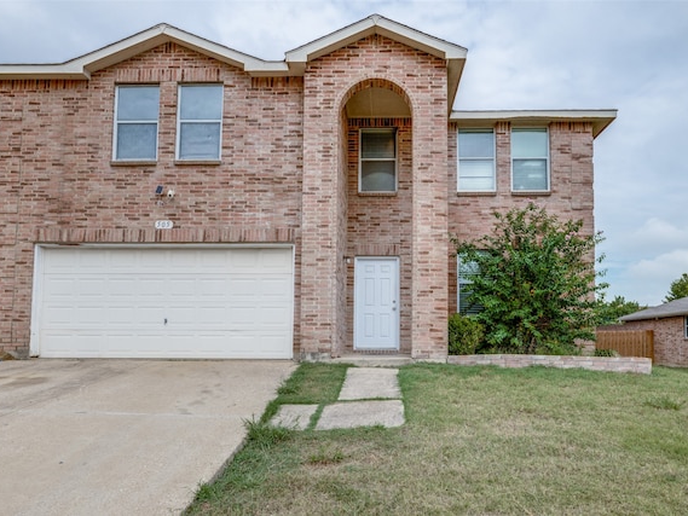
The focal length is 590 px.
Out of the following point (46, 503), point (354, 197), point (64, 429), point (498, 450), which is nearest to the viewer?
point (46, 503)

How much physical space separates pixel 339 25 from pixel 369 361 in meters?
6.45

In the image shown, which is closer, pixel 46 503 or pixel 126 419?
pixel 46 503

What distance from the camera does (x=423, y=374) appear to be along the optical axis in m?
9.33

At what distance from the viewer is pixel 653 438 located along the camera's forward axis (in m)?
5.85

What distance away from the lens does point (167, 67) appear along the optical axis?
12.2 m

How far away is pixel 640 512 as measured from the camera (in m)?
4.08

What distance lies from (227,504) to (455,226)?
420 inches

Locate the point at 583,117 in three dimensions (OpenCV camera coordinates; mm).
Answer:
(5601, -3283, 13998)

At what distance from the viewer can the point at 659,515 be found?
13.3 feet

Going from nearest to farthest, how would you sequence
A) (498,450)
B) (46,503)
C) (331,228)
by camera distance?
1. (46,503)
2. (498,450)
3. (331,228)

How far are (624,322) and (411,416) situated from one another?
24.6 metres

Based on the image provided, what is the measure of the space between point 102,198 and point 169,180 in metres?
1.41

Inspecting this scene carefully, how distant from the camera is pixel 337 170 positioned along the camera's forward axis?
38.1ft

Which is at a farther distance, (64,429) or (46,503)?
(64,429)

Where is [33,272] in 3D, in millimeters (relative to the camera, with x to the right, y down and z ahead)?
(-6187, 289, 11675)

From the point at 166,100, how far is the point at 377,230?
17.4 feet

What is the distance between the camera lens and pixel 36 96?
12132 mm

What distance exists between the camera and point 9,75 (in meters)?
12.0

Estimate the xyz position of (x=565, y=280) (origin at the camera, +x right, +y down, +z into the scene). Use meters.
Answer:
(4.45, 0.46, 12.04)

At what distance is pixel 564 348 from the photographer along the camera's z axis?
11815 mm

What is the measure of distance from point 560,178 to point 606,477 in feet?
34.8

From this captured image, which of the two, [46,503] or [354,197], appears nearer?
[46,503]
